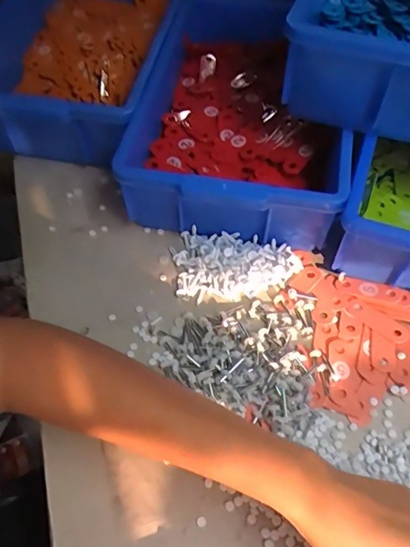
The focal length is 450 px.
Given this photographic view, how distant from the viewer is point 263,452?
0.29 metres

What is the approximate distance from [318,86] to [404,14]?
145 mm

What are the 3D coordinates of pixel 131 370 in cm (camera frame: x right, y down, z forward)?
(-5.5, 7.3, 32.6)

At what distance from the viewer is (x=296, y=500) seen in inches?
11.25

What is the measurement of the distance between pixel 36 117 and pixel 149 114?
123 millimetres

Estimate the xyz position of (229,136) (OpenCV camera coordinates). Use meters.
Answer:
(0.030, -0.166, 0.563)

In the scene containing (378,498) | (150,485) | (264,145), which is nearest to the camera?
(378,498)

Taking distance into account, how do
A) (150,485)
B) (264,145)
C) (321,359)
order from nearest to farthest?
1. (150,485)
2. (321,359)
3. (264,145)

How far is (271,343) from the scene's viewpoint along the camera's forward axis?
44.5 centimetres

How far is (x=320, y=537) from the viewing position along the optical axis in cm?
28.2

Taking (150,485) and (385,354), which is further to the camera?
(385,354)

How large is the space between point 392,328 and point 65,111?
40.8cm

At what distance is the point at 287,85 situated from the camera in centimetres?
47.9

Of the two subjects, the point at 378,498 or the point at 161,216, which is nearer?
the point at 378,498

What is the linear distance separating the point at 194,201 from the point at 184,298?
0.10m

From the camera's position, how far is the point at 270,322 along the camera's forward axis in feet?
1.52

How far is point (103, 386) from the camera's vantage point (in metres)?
0.31

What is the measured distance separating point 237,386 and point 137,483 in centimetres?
12.5

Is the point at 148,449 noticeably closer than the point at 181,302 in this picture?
Yes

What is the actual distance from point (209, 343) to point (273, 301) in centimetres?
8.8

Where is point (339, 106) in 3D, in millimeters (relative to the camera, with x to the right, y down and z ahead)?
(144, -177, 496)

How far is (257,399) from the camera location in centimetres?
41.3

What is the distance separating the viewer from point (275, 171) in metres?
0.57
